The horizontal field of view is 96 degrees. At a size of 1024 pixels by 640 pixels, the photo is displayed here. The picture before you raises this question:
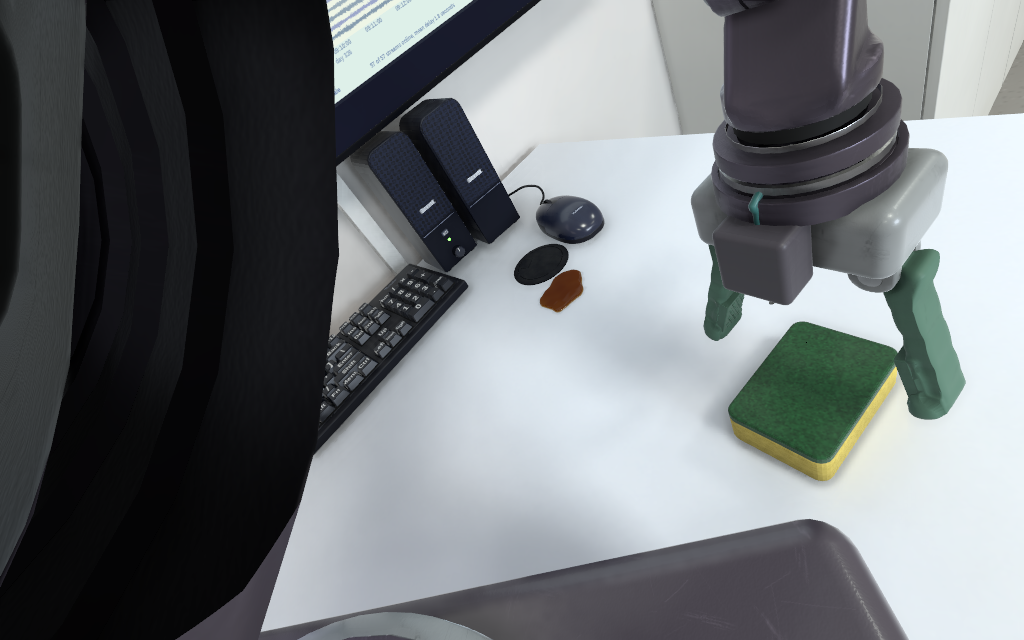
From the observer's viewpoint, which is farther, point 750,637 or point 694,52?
point 694,52

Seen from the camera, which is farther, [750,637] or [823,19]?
[823,19]

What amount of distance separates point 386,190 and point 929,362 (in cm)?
54.9

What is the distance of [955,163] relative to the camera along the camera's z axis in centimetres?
40.8

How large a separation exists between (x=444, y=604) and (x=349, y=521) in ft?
1.212

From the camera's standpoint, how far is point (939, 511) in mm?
255

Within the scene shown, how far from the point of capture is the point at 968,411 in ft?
0.918

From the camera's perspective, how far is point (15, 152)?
5.0 cm

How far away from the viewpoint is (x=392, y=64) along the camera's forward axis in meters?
0.576

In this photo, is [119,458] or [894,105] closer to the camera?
[119,458]

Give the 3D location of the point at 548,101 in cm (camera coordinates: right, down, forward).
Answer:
(7.0, -42.1, 88.4)

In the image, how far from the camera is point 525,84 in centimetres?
84.0

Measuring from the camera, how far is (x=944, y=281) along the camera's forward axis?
13.41 inches

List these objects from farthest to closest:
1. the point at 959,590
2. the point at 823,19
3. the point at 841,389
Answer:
the point at 841,389
the point at 959,590
the point at 823,19

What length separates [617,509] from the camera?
33.4 cm

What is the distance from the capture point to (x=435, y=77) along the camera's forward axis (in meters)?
0.617

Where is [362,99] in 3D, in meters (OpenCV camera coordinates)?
(-0.183, -0.270, 0.562)

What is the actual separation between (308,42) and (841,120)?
199 millimetres

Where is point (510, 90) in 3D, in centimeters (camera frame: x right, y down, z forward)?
(-0.3, -41.1, 82.1)

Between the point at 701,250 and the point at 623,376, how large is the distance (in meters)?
0.169

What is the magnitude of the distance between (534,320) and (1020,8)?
5.693 feet

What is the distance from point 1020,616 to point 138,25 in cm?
36.1

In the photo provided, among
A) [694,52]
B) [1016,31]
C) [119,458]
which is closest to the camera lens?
[119,458]
